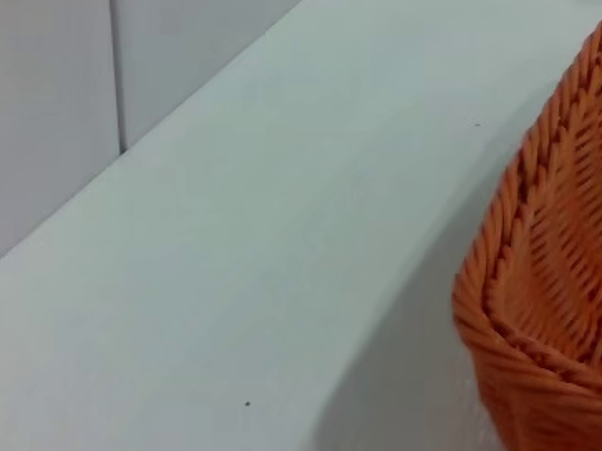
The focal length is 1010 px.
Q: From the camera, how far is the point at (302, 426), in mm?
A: 367 millimetres.
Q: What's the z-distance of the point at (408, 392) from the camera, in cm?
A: 38.1 centimetres.
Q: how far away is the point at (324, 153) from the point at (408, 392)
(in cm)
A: 14.4 centimetres.
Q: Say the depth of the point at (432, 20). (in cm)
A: 57.6 centimetres.
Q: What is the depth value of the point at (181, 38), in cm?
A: 48.2 centimetres.
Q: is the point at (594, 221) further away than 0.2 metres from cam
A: Yes.
